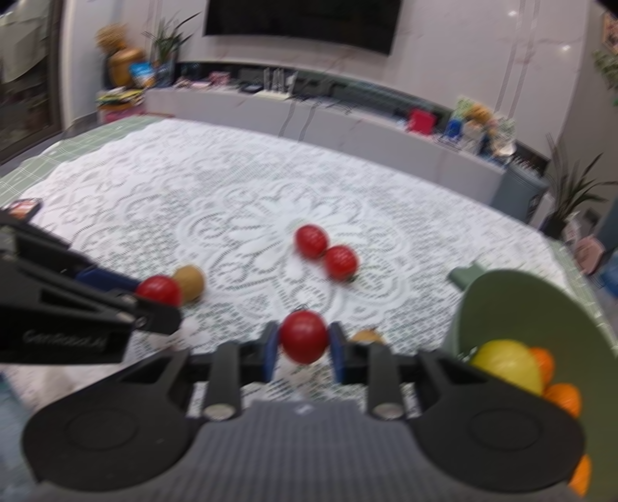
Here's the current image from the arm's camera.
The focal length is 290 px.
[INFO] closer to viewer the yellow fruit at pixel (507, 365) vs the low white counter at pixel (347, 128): yellow fruit
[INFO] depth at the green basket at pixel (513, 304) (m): 0.181
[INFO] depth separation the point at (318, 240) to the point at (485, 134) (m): 1.070
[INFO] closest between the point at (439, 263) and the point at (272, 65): point at (439, 263)
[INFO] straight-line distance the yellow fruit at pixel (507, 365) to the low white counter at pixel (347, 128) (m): 1.502
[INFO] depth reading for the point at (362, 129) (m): 1.406
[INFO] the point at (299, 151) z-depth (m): 0.507
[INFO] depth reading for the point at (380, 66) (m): 1.371
